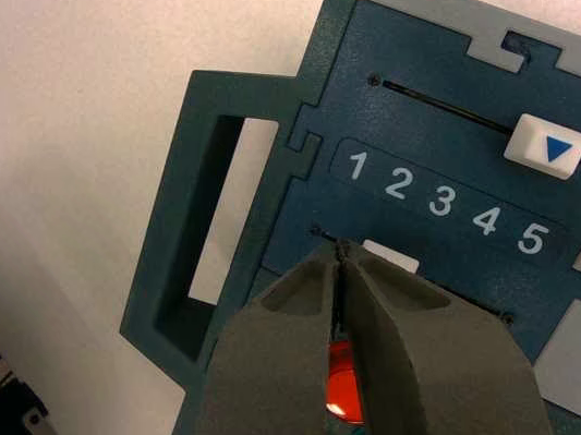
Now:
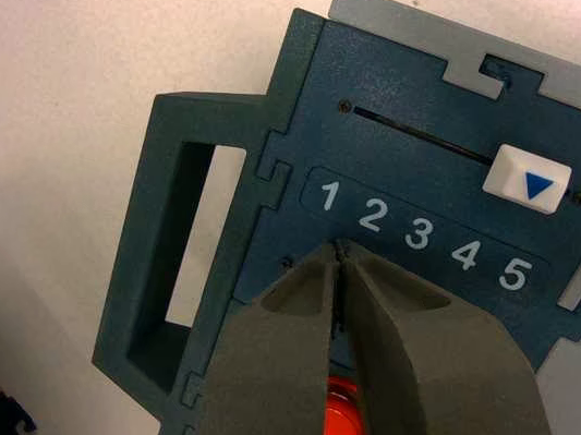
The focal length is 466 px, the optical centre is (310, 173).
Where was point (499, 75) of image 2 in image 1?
[520, 50]
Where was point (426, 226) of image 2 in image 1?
[449, 193]
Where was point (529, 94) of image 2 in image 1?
[548, 68]
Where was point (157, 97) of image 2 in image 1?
[193, 73]
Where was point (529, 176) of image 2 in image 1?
[548, 141]
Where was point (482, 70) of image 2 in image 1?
[504, 45]
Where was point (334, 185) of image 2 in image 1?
[362, 155]
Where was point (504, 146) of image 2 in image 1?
[524, 115]
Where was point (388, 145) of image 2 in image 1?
[414, 116]
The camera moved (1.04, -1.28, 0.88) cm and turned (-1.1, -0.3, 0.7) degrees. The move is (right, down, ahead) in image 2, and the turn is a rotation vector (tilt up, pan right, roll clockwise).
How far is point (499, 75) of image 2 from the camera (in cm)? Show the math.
Match in image 1: (520, 50)
Lens distortion: small
Without the rotation = (520, 50) rotated by (1.1, 0.3, -0.7) degrees = (522, 37)
Disparity in y = 37 - 75 = -38 px
Pixels from centre = 37 - 173 = -136 px
Depth = (focal length · move down - pixels from centre · move ahead) / disparity = (466 · (-1.28) - (-136) · 0.88) / (-38) = (-596.48 - (-119.68)) / (-38) = -476.8 / (-38) = 12.5 cm
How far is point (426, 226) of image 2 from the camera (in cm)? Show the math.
Match in image 1: (449, 193)
Lens distortion: small
Without the rotation = (449, 193) rotated by (1.1, 0.3, -0.7) degrees = (452, 182)
Disparity in y = 182 - 226 = -44 px
Pixels from centre = 182 - 173 = 9 px
Depth = (focal length · move down - pixels from centre · move ahead) / disparity = (466 · (-1.28) - 9 · 0.88) / (-44) = (-596.48 - 7.92) / (-44) = -604.4 / (-44) = 13.7 cm
